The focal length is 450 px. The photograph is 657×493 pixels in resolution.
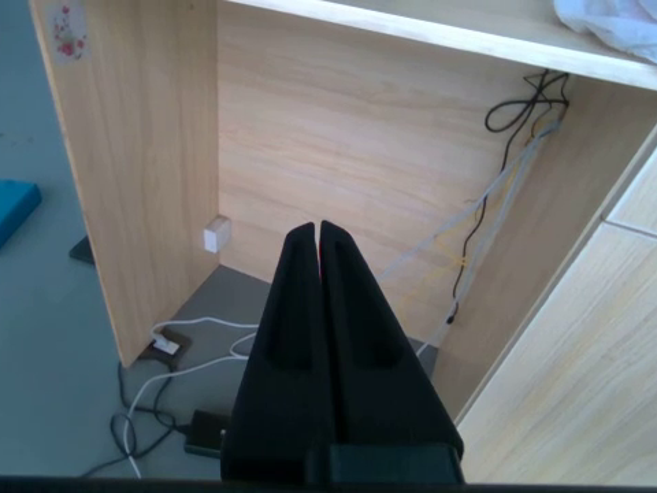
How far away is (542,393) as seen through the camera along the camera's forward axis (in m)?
0.666

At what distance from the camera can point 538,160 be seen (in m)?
0.912

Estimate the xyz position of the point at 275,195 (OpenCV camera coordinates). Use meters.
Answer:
(-0.143, -0.138, 1.220)

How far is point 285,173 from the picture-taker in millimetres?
1169

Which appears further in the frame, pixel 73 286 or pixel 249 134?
pixel 73 286

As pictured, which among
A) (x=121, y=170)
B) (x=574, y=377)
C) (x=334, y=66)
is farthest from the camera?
(x=334, y=66)

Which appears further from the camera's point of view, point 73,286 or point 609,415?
point 73,286

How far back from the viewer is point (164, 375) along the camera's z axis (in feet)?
3.749

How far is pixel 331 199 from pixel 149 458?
75.8cm

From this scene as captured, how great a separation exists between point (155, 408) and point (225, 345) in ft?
0.801

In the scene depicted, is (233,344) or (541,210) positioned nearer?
(541,210)

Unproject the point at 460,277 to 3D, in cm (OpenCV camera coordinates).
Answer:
(33.6, 8.0, 118.8)

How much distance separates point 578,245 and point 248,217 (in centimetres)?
91.6

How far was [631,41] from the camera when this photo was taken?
1.418 feet

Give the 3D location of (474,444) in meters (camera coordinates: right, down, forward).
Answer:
(0.249, 0.341, 0.796)

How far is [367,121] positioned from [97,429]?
0.954 meters

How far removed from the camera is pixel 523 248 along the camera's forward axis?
775 mm

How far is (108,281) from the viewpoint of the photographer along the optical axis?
0.945m

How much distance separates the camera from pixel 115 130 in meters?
0.809

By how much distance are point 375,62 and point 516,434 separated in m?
0.735

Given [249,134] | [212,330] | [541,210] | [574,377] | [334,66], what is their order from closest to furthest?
[574,377] < [541,210] < [334,66] < [249,134] < [212,330]

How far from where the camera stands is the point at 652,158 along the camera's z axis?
18.03 inches

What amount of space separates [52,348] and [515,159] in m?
1.221
